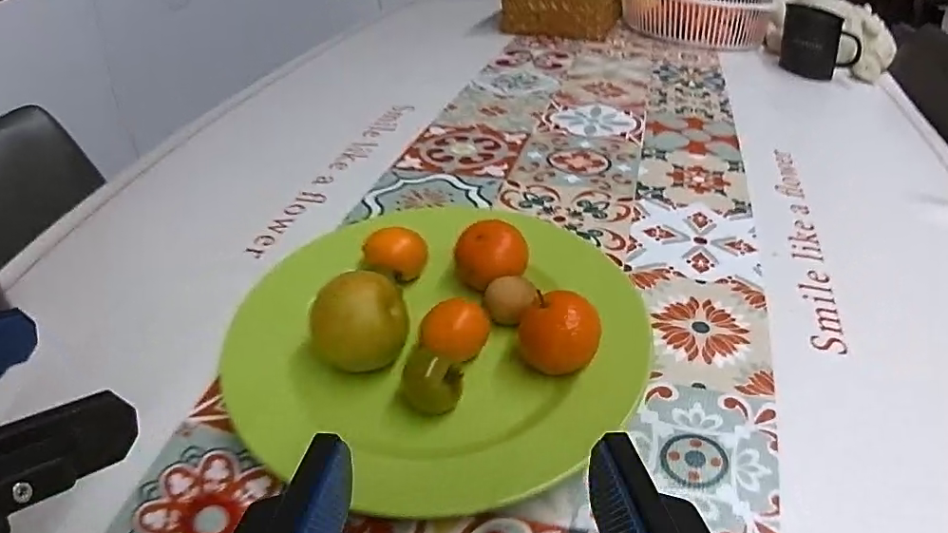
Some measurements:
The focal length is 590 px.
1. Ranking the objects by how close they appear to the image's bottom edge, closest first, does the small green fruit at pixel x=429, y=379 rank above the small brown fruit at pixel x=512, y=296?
yes
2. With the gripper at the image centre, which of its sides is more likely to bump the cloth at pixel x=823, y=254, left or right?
right
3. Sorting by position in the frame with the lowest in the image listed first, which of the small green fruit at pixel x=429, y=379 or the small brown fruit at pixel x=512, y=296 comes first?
the small green fruit
